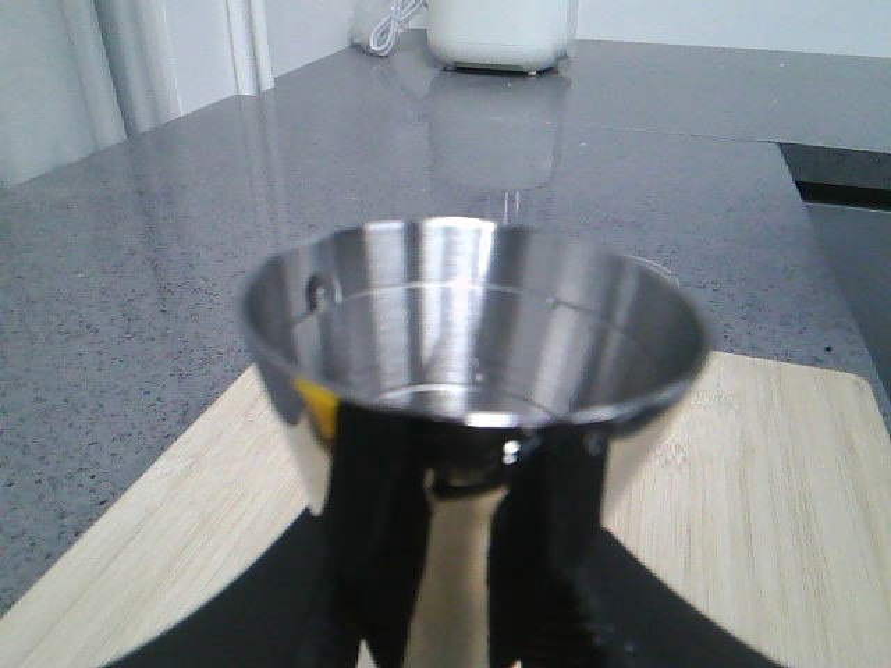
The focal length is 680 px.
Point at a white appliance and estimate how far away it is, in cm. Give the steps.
Pixel: (524, 35)
Opposite edges: (428, 36), (574, 36)
Size in the image = 574 - 428 = 146 px
Physical size ≈ 20.8 cm
Distance = focal length · physical size / size in the image = 680 · 20.8 / 146 = 96.9 cm
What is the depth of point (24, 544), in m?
0.255
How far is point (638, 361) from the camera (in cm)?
10.2
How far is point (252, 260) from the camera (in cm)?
46.1
